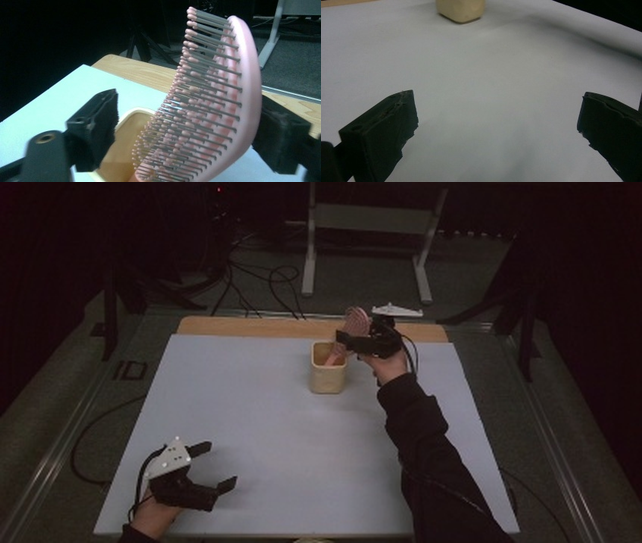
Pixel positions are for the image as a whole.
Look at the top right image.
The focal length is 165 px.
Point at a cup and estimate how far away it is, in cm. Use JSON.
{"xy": [461, 9], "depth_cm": 30.6}
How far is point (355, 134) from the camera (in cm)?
5.3
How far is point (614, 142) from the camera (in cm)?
6.7
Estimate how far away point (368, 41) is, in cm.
24.6
